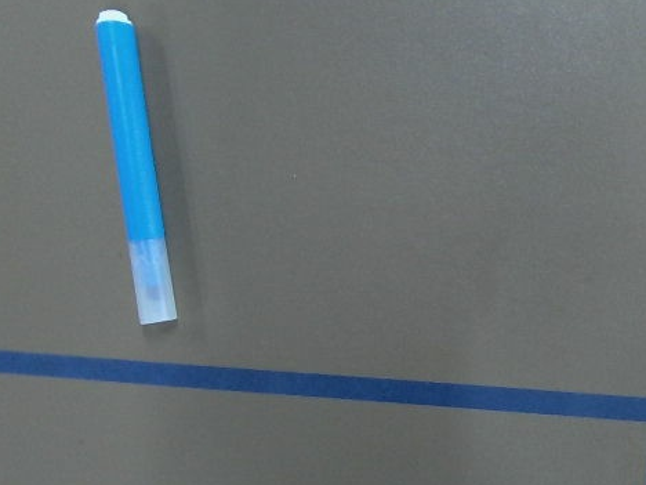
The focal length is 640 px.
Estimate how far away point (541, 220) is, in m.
0.266
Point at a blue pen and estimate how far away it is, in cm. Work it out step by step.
Location: (116, 37)
Edges: (112, 10), (159, 321)
Apparent size = sqrt((159 - 112)^2 + (321 - 10)^2) = 315 px
Real size: about 13.2 cm
Distance from the camera = focal length * real size / apparent size = 640 * 13.2 / 315 = 26.8 cm
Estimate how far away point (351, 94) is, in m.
0.273
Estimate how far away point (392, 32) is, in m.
0.271
